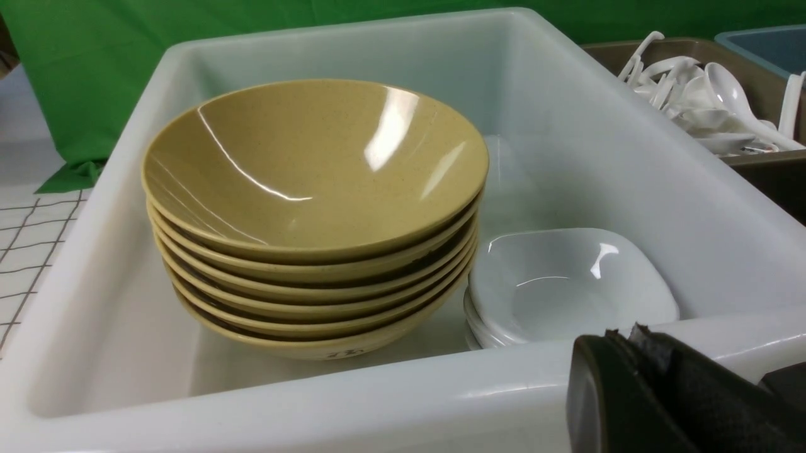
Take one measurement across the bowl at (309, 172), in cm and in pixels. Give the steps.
Real size ~ 21.6 cm
Edge pixels: (141, 171), (487, 171)
Size in the image = 487 - 141 = 346 px
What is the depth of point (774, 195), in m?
0.527
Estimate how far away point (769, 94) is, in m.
0.628
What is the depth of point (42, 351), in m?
0.261
